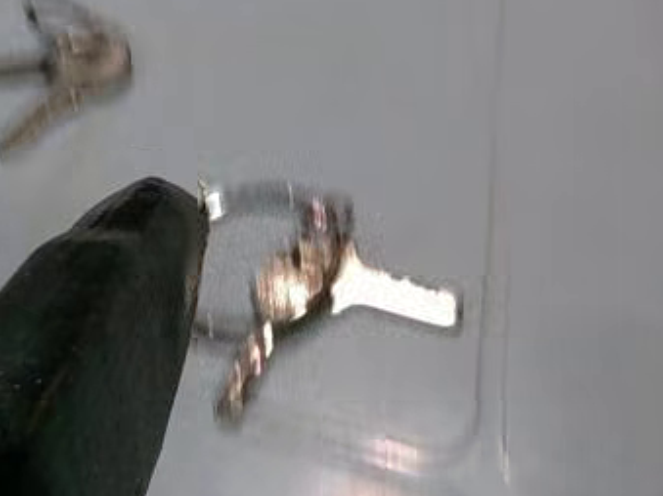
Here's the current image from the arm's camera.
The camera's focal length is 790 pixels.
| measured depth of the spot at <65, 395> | 6.7 cm |
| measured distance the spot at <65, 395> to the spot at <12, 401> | 0.4 cm |
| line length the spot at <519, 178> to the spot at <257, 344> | 7.4 cm |
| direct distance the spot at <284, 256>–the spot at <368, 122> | 4.7 cm |
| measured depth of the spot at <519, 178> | 18.9 cm |
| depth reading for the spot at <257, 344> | 16.7 cm |
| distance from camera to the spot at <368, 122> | 20.4 cm |
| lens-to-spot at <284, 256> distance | 17.9 cm |
